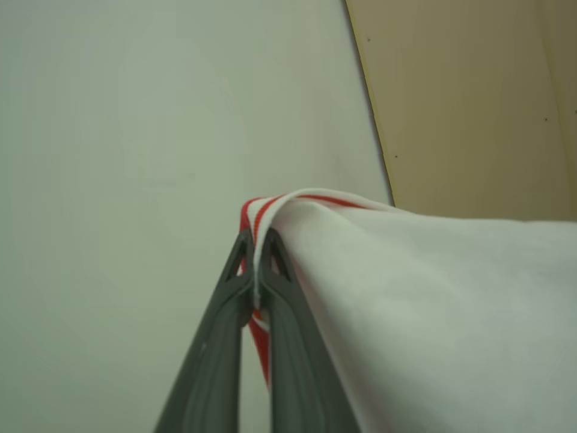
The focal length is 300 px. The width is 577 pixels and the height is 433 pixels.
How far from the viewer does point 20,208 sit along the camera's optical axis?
1.018 ft

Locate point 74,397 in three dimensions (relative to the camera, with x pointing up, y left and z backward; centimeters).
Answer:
(-23.5, 27.4, -34.5)

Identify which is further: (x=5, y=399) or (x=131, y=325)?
(x=131, y=325)

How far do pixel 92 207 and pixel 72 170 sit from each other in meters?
0.054

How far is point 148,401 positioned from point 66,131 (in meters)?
0.404

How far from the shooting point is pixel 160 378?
0.434m

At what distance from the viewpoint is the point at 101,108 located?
1.230ft

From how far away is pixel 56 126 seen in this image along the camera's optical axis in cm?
33.7

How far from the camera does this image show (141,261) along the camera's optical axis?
1.316 ft

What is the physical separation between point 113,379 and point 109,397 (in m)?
0.024

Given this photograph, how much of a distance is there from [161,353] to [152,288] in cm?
10.5

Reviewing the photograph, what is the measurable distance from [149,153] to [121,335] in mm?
267

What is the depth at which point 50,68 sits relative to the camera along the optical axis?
33.5 cm

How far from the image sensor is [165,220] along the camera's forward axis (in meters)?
0.424

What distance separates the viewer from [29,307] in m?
0.320

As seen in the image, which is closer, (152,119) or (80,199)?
(80,199)

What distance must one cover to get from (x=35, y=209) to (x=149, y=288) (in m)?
0.180

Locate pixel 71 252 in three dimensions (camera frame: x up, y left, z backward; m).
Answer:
(-0.047, 0.281, -0.349)

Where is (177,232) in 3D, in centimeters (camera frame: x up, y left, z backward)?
(-2.5, 17.0, -43.5)

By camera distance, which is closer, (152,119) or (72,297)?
(72,297)

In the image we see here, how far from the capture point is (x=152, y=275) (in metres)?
0.410
